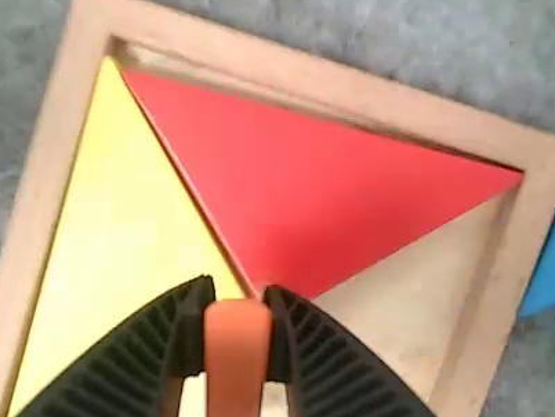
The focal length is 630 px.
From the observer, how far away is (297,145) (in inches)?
5.85

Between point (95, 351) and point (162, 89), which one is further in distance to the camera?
point (162, 89)

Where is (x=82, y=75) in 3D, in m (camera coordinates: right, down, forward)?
(-0.047, -0.032, 0.148)

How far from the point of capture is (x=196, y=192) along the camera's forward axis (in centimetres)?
15.0

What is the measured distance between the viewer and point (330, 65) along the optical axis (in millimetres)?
147

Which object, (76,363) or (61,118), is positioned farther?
(61,118)

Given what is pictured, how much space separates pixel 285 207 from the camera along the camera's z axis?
5.92 inches

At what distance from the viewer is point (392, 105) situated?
0.15 m

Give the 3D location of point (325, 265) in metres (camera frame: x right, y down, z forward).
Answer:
(0.011, 0.014, 0.152)

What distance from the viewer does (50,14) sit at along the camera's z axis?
0.15 meters

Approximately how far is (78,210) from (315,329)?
0.230 ft

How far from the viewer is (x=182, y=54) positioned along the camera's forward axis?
146 mm

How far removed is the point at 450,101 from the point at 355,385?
0.08 m

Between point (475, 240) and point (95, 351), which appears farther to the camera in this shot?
point (475, 240)

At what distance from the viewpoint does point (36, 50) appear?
0.15 m

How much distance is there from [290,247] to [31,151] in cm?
6.7

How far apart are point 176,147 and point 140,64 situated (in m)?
0.02

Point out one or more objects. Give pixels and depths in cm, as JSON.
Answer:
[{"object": "yellow triangle", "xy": [122, 229], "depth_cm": 15.2}, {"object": "wooden tray", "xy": [323, 78], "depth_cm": 14.7}]
